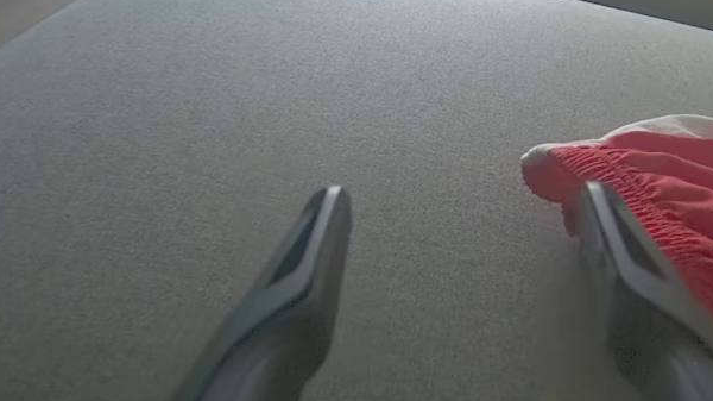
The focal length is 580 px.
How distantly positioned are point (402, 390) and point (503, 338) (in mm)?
41

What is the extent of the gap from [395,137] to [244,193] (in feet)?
0.25

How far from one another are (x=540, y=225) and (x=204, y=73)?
0.640 feet

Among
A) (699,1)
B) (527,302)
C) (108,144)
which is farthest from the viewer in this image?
(699,1)

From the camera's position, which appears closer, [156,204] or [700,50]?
[156,204]

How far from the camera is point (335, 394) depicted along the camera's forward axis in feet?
0.68

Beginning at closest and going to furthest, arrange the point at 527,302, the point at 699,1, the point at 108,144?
the point at 527,302, the point at 108,144, the point at 699,1

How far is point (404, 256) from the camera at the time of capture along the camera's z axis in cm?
24.2

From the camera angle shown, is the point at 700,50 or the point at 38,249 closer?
the point at 38,249

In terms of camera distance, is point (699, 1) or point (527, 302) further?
point (699, 1)

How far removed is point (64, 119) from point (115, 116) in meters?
0.02

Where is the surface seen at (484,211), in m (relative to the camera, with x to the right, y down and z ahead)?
(0.057, 0.005, 0.258)

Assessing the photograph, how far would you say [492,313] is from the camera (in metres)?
0.23

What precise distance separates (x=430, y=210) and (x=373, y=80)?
101 mm

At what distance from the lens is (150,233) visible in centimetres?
24.9

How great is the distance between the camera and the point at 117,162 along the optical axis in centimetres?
27.5

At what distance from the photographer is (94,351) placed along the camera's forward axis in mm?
217

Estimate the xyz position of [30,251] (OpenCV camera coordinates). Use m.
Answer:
(-0.120, 0.018, 0.243)

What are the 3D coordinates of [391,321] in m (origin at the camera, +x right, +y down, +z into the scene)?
(0.014, 0.044, 0.223)

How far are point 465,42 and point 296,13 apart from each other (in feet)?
0.37

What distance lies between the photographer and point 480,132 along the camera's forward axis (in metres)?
0.30

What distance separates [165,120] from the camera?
0.30 m

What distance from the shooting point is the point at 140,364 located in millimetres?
215
